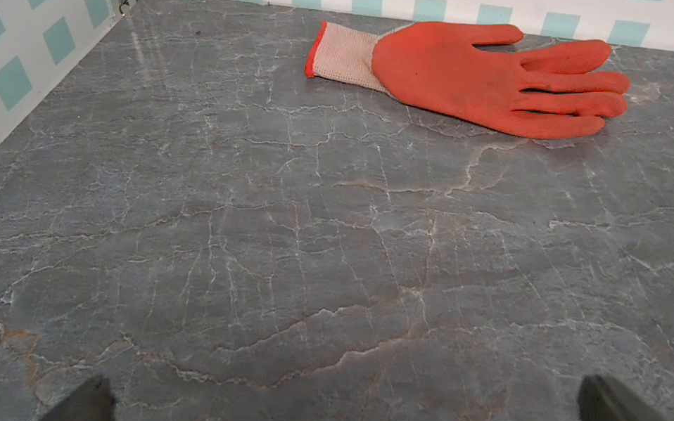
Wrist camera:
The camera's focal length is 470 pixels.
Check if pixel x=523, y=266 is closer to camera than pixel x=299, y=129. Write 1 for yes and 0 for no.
1

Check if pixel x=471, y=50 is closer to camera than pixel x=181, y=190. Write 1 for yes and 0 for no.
0

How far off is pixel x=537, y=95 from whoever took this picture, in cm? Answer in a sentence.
From the lens, pixel x=537, y=95 is about 31.4 cm away.

